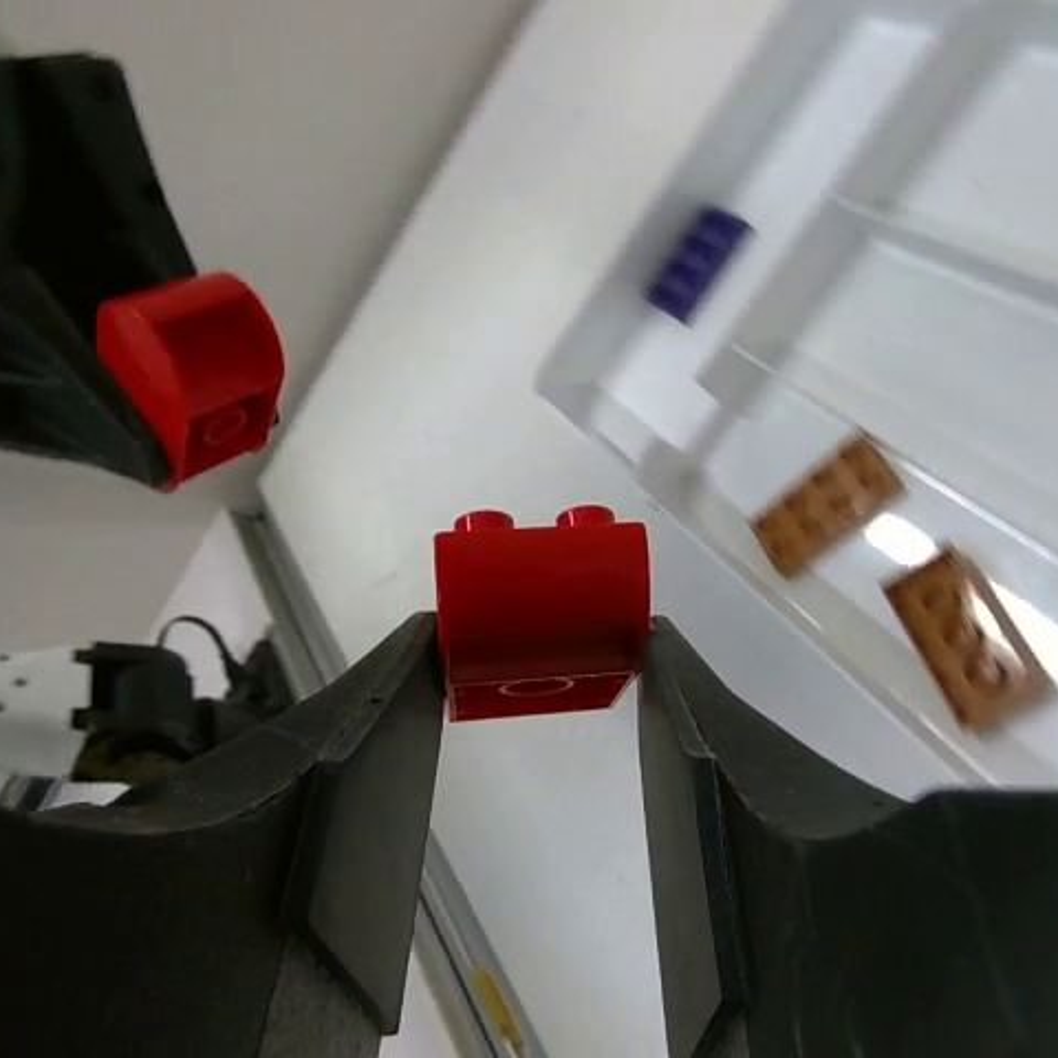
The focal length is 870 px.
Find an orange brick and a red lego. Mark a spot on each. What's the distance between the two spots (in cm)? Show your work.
Orange brick: at (979, 660), depth ≈ 31.0 cm
Red lego: at (543, 607), depth ≈ 12.8 cm
Gap across the image ≈ 15.5 cm
Depth gap = 31.0 - 12.8 = 18.2 cm
Straight-line distance = √(gap across the image² + depth gap²) = √(15.5² + 18.2²) = 23.9 cm
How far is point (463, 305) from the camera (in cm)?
66.0
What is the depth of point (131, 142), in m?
0.263
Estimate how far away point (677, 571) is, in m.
0.435
